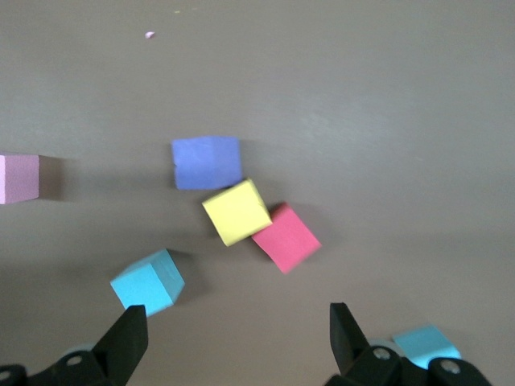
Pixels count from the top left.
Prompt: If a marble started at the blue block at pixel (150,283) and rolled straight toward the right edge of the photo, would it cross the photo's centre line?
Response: Yes.

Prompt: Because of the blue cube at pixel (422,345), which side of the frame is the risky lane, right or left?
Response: Right.

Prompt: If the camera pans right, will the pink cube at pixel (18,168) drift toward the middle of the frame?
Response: No.

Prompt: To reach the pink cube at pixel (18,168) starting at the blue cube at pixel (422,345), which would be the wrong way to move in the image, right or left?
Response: Right.

